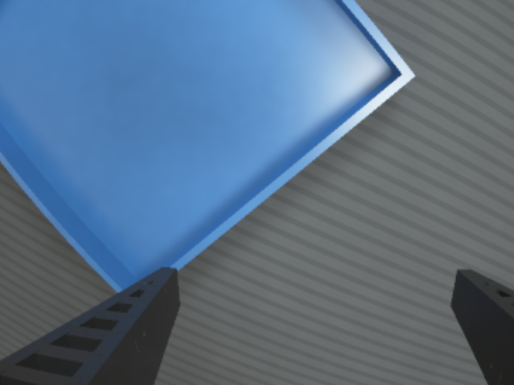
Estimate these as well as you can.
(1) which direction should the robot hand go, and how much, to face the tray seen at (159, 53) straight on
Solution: left by 101 mm / up by 77 mm
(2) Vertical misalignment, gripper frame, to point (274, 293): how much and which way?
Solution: down by 114 mm
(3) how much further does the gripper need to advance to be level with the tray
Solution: approximately 193 mm
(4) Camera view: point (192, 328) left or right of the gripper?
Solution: left
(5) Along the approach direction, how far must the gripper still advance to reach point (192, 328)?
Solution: approximately 204 mm
